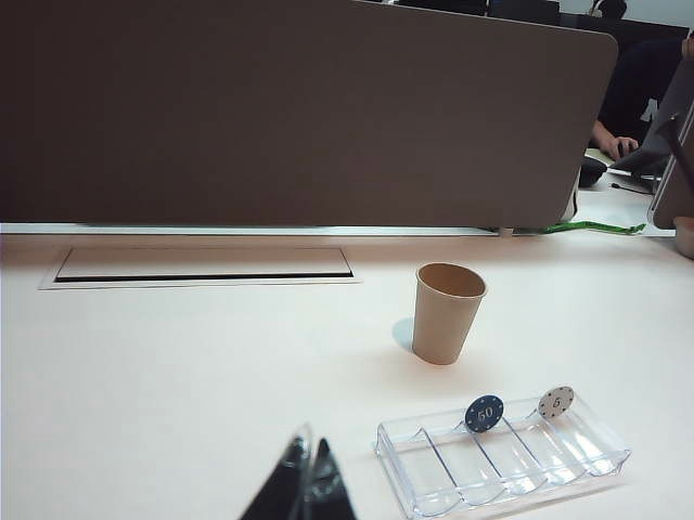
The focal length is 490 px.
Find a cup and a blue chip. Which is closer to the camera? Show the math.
Cup: pixel (447, 335), depth ≈ 50.2 cm
Blue chip: pixel (485, 412), depth ≈ 43.6 cm
Depths: 43.6 < 50.2
Answer: blue chip
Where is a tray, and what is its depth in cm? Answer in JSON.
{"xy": [445, 468], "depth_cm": 40.2}
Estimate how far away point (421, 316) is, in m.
0.508
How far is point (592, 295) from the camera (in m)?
0.714
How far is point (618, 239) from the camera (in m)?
0.925
